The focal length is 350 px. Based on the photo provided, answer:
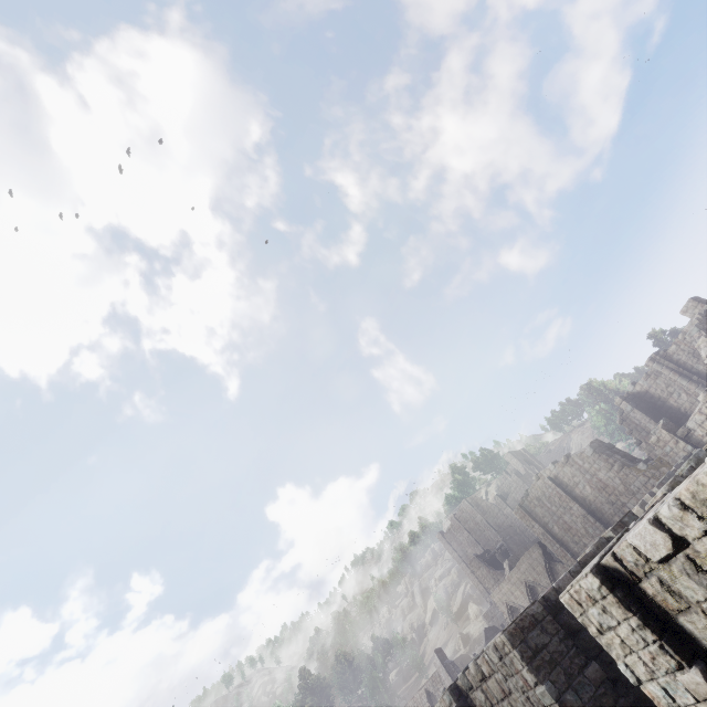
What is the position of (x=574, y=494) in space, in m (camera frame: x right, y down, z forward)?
(17.48, 11.11, 27.89)

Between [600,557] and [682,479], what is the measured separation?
297cm

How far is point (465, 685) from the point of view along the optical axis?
34.3 feet

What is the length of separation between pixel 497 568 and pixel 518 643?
5306cm

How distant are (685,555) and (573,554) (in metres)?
31.9

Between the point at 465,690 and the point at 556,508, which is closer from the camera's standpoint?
the point at 465,690

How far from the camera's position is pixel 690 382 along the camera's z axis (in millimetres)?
27109

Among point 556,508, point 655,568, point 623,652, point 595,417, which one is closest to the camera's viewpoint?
point 655,568

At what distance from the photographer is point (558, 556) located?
99.3 feet

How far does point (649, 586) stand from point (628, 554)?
0.46m

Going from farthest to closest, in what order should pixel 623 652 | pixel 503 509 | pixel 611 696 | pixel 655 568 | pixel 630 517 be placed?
pixel 503 509 → pixel 630 517 → pixel 611 696 → pixel 623 652 → pixel 655 568

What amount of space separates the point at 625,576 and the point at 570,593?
1.11 meters

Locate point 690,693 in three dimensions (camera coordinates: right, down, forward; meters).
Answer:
(4.49, 4.52, 4.70)

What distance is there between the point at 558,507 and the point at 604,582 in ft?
95.2

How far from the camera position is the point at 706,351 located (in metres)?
21.0

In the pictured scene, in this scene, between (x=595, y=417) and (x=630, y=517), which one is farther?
(x=595, y=417)

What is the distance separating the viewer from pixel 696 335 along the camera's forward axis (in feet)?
75.3

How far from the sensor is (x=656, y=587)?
16.2 ft

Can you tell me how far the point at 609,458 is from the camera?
2503 cm

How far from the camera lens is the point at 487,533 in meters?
58.6

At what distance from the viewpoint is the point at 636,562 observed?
5066 millimetres

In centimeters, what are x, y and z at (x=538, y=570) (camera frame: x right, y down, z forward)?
(1703, 1998, 3253)
